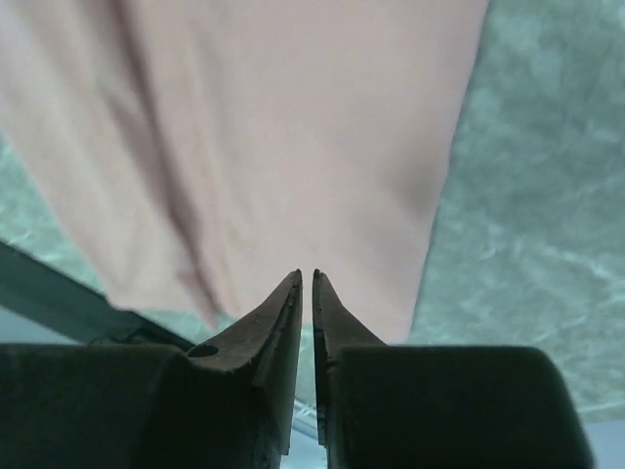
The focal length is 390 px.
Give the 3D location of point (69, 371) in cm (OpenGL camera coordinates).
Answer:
(-2.2, -1.2, -3.3)

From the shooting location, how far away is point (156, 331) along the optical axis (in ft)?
1.22

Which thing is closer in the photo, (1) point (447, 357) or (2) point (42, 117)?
(1) point (447, 357)

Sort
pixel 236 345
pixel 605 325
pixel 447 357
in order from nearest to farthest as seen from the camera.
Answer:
1. pixel 447 357
2. pixel 236 345
3. pixel 605 325

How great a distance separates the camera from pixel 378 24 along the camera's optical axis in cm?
14.9

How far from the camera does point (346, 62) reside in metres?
0.16

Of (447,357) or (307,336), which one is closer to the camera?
(447,357)

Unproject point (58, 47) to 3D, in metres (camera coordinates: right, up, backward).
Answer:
(-0.123, 0.087, -0.177)

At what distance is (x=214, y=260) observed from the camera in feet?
0.90

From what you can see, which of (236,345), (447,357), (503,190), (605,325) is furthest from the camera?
(605,325)

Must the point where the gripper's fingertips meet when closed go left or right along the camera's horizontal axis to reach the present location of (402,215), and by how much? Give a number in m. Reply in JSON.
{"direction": "right", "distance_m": 0.052}

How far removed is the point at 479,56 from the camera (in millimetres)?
150

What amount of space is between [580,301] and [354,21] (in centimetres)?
21.8

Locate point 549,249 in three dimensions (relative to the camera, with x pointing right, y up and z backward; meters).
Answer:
(0.129, -0.010, -0.215)

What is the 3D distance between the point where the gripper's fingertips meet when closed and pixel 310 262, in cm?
10.9

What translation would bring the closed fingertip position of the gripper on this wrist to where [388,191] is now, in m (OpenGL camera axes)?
(0.042, 0.040, -0.057)

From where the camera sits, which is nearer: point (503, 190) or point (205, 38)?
point (205, 38)

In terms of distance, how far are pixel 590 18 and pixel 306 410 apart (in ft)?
1.45

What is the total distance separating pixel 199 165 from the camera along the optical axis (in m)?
0.21

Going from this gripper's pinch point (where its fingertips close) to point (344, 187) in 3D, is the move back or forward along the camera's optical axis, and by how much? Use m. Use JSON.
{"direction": "forward", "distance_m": 0.059}

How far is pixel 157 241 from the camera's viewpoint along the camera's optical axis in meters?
0.27

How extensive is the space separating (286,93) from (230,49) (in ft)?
0.10

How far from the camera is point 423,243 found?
0.23m

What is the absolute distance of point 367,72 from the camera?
0.533 ft

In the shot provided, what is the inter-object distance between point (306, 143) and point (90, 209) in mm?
165

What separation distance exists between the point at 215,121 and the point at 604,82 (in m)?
0.17

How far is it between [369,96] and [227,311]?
22.2cm
